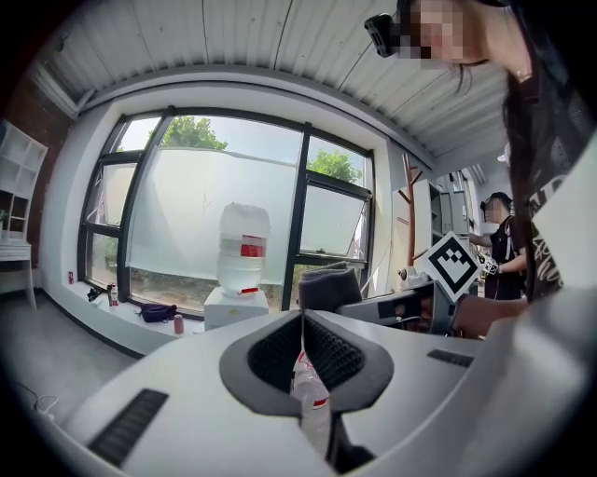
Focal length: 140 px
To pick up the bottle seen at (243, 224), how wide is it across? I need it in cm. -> 23.1
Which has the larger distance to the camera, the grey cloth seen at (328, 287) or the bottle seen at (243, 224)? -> bottle
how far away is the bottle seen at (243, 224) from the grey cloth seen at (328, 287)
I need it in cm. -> 57.9
